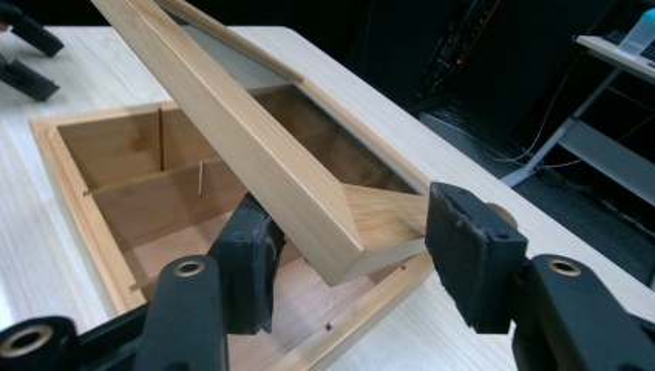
the spot at (79, 251) depth estimate: 0.233m
the spot at (198, 113) distance to camera: 0.100m
nearer item, the spot at (33, 289) vs the spot at (566, 129): The spot at (33, 289)
the spot at (193, 71) camera distance: 0.100m
est. distance the spot at (33, 289) to the spot at (559, 51): 1.928m
the spot at (559, 51) or the spot at (437, 56) in front: The spot at (559, 51)
